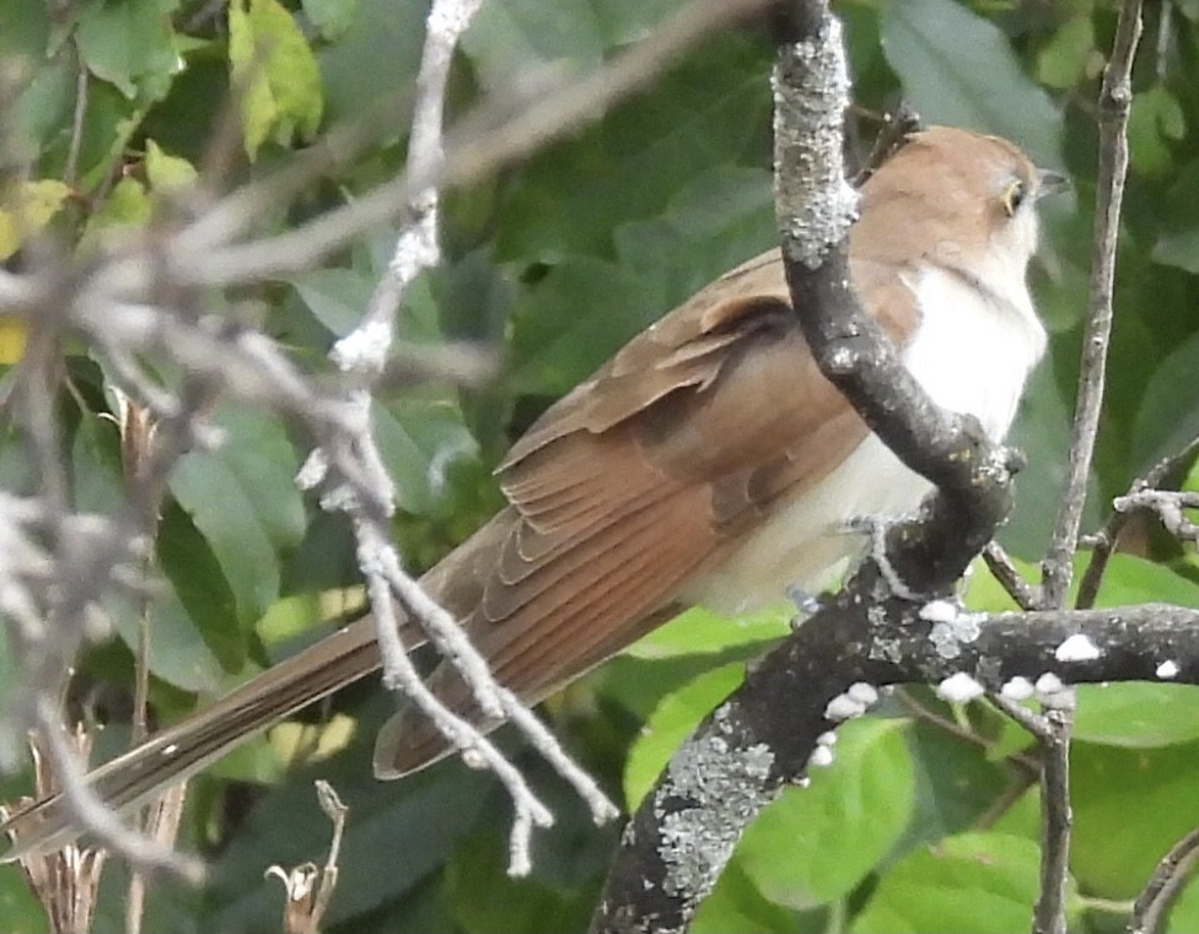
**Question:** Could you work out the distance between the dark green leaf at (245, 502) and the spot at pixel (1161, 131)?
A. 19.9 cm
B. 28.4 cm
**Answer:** B

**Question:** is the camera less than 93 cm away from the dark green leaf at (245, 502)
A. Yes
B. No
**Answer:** A

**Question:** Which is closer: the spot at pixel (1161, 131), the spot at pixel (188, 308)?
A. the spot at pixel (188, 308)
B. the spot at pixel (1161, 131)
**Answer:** A

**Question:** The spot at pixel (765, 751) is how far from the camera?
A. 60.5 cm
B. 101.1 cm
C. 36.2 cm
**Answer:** A

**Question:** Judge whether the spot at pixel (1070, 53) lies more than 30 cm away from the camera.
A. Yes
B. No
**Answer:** A

